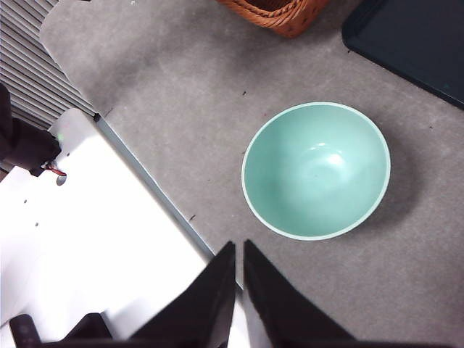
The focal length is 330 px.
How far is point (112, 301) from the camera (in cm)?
36.6
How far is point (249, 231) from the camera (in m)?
0.331
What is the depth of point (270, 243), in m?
0.319
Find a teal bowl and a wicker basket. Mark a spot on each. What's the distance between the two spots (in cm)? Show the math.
Teal bowl: pixel (316, 166), depth: about 31.8 cm
Wicker basket: pixel (288, 17), depth: about 32.3 cm
Gap in the image plane: about 14.9 cm
Depth gap = 32.3 - 31.8 = 0.5 cm
Total distance = sqrt(gap in the image plane^2 + depth gap^2) = sqrt(14.9^2 + 0.5^2) = 14.9 cm
